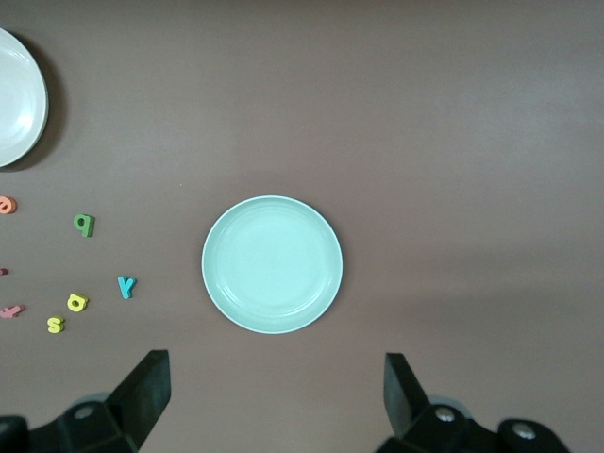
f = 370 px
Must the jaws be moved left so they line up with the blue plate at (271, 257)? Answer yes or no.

yes

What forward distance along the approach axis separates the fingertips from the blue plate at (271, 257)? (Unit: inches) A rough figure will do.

15 in

